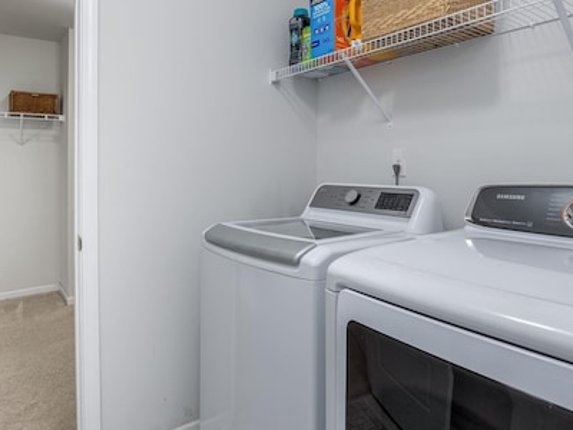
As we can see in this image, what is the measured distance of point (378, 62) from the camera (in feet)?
6.12

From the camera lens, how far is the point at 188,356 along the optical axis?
6.32ft

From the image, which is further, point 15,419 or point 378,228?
point 15,419

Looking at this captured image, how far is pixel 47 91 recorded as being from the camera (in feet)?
13.1

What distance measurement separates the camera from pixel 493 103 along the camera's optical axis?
1487 millimetres

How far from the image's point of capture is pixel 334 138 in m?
2.19

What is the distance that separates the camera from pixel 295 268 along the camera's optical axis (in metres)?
1.09

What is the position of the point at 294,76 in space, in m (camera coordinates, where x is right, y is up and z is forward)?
(0.04, 0.74, 2.13)

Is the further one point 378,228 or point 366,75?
point 366,75

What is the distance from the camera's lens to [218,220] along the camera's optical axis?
6.46 ft

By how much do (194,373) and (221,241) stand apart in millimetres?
862

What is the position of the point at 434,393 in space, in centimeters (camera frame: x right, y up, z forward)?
(27, -32, 78)

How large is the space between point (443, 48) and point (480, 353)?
1.34m

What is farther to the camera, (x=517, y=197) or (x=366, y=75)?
(x=366, y=75)

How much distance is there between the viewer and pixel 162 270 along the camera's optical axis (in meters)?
1.83

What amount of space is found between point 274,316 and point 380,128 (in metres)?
1.13

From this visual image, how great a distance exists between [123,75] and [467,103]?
54.4 inches

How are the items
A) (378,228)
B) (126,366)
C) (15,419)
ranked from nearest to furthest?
(378,228) < (126,366) < (15,419)

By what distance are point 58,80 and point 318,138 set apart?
3.12m

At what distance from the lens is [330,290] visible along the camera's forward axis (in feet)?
3.25

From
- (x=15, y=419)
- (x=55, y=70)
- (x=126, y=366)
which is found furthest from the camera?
(x=55, y=70)

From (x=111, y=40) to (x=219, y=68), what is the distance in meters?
0.49

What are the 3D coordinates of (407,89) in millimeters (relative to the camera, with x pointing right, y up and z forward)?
(537, 559, 1784)
